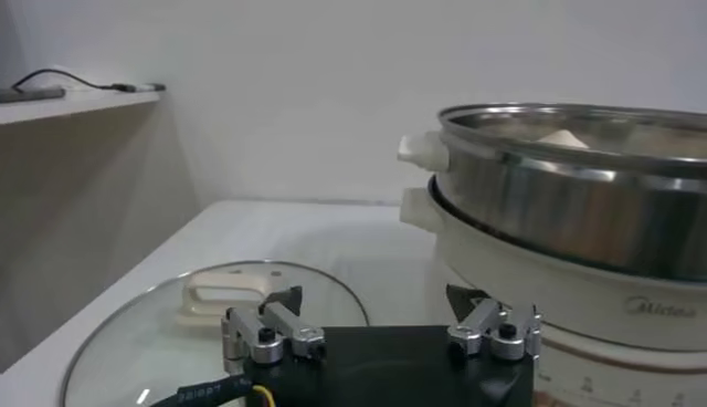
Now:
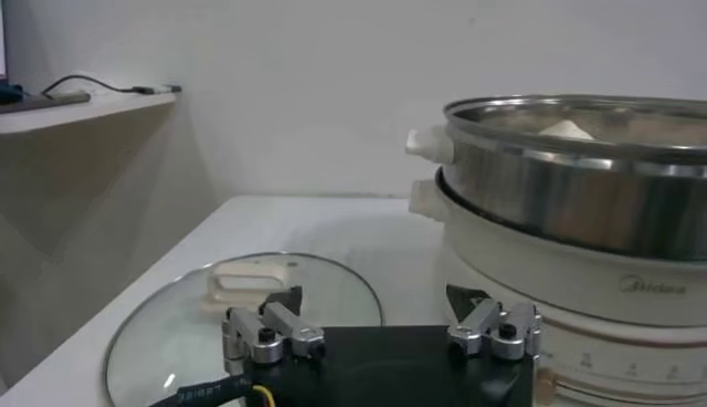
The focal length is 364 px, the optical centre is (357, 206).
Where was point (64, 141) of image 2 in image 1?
[39, 138]
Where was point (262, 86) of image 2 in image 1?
[250, 87]
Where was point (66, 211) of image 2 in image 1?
[40, 213]
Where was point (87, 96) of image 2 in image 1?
[62, 92]
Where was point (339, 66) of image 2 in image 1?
[330, 69]
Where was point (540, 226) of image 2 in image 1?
[538, 240]
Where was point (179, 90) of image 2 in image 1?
[163, 88]
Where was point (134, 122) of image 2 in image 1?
[114, 121]
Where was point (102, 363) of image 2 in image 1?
[62, 382]
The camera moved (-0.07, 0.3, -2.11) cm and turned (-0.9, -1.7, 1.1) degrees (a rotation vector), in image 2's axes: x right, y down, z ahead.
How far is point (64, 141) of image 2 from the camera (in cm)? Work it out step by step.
Match in image 1: (39, 138)
Lens distortion: small
Corrected for the turn = (39, 138) rotated by (0.9, 1.7, -1.1) degrees = (55, 140)
Disparity in x = 55 - 64 = -9 px, too small to triangulate
Depth by eye: about 76.1 cm
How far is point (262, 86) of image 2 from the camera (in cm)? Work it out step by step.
Match in image 1: (250, 87)
Lens distortion: small
Corrected for the turn = (250, 87) rotated by (0.9, 1.7, -1.1) degrees = (259, 84)
Disparity in x = 259 - 262 = -3 px, too small to triangulate
Depth by eye: about 68.0 cm
